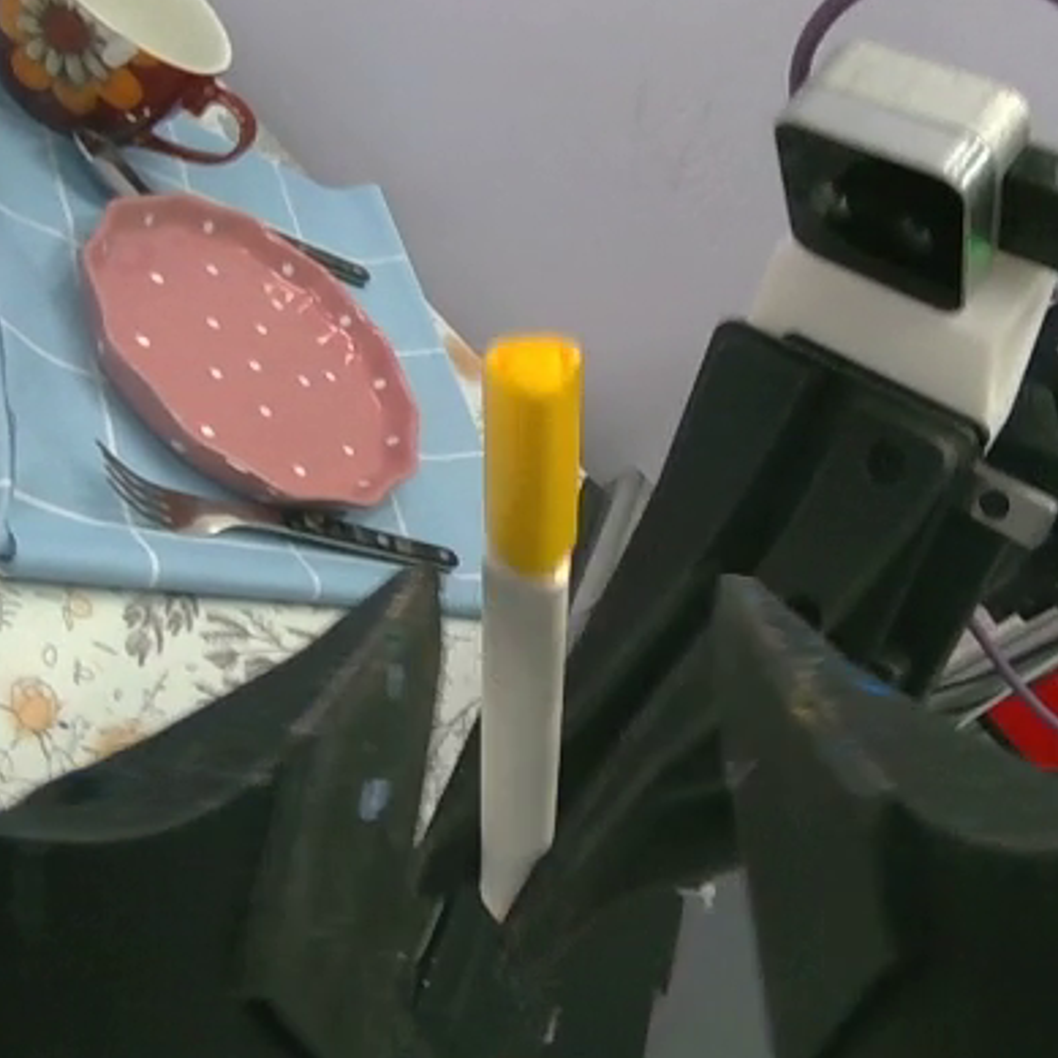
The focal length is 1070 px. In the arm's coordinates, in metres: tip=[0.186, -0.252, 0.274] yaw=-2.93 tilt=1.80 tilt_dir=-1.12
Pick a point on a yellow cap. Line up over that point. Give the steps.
Yellow cap: pixel (531, 376)
Spot straight below the gripper: (539, 623)
Gap right in the picture: about -0.029 m
Gap up in the picture: about -0.002 m
Picture right, in the arm's axes = (cos(yaw), sin(yaw)) = (cos(-2.93), sin(-2.93)) = (-0.978, -0.210)
Picture up, in the arm's axes = (-sin(yaw), cos(yaw)) = (0.210, -0.978)
Move = gap right * picture right + gap up * picture up = -0.029 * (-0.978, -0.210) + (-0.002) * (0.210, -0.978) = (0.028, 0.008) m
Goal = tip + move = (0.186, -0.252) + (0.028, 0.008) = (0.214, -0.244) m
Distance to move = sqrt(0.028^2 + 0.008^2) = 0.029 m
Lined up already (within 0.02 m)? 0.029 >= 0.02, so no
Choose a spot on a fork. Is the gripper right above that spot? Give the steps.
Fork: pixel (186, 512)
Spot straight below the gripper: (539, 623)
Gap right in the picture: about -0.005 m
Gap up in the picture: about 0.259 m
Picture right, in the arm's axes = (cos(yaw), sin(yaw)) = (cos(-2.93), sin(-2.93)) = (-0.978, -0.210)
Picture up, in the arm's axes = (-sin(yaw), cos(yaw)) = (0.210, -0.978)
Move = gap right * picture right + gap up * picture up = -0.005 * (-0.978, -0.210) + 0.259 * (0.210, -0.978) = (0.059, -0.252) m
Goal = tip + move = (0.186, -0.252) + (0.059, -0.252) = (0.245, -0.504) m
Distance to move = sqrt(0.059^2 + (-0.252)^2) = 0.259 m
Lined up (within 0.02 m)? 0.259 >= 0.02, so no
